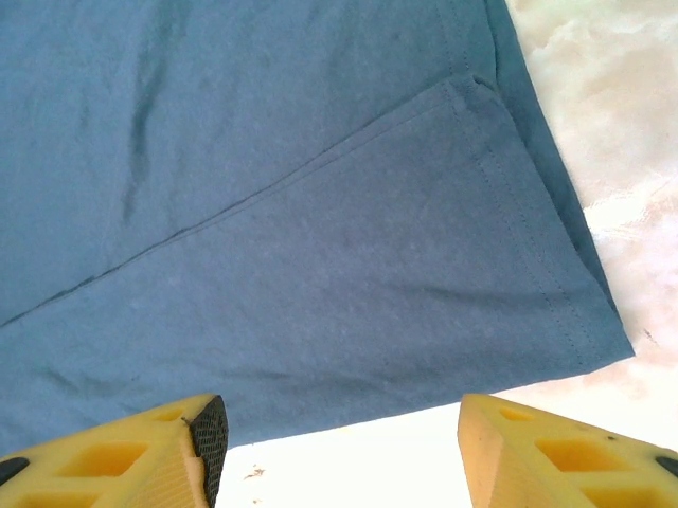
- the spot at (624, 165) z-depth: 6.2 inches
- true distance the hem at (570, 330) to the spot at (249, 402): 6.3 inches
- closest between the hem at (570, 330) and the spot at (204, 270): the hem at (570, 330)
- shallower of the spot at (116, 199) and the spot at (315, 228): the spot at (315, 228)
